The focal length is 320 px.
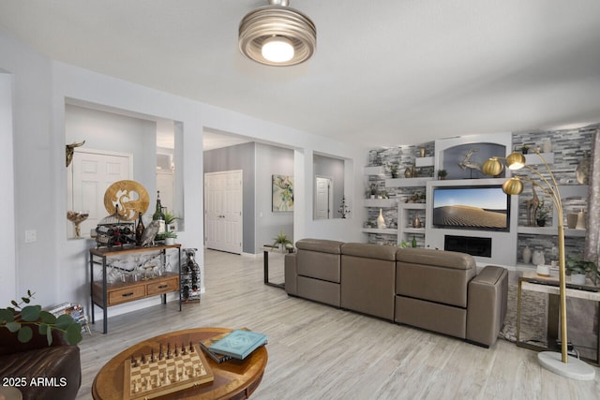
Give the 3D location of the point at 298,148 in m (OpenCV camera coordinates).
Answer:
(-0.03, -1.01, 6.20)

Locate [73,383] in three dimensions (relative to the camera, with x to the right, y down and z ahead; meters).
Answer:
(-1.27, 1.03, 1.77)

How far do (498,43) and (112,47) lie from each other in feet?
10.9

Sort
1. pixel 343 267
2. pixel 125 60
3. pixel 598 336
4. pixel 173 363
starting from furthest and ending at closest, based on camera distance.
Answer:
pixel 343 267 > pixel 125 60 > pixel 598 336 > pixel 173 363

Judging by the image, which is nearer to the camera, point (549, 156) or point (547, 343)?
point (547, 343)

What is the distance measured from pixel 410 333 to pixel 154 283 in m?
2.78

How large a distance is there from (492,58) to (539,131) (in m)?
4.22

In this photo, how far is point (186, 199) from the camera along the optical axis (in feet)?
13.6

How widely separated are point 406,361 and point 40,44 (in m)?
4.13

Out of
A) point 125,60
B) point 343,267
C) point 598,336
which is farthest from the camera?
point 343,267

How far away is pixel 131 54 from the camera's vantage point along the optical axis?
2918 millimetres

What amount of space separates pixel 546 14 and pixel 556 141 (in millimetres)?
4826

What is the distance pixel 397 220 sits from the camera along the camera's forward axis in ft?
25.1

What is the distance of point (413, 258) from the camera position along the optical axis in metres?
3.18

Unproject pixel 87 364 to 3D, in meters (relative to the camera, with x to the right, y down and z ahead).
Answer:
(-1.71, 1.33, 2.54)

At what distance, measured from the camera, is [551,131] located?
19.6ft

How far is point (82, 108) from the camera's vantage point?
14.1 feet

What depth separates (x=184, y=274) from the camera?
157 inches

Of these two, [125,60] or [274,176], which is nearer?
[125,60]

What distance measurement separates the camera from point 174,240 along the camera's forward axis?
3.88 meters

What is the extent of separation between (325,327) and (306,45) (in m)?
2.67

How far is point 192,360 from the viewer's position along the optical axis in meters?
1.56

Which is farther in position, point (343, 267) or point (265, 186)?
point (265, 186)
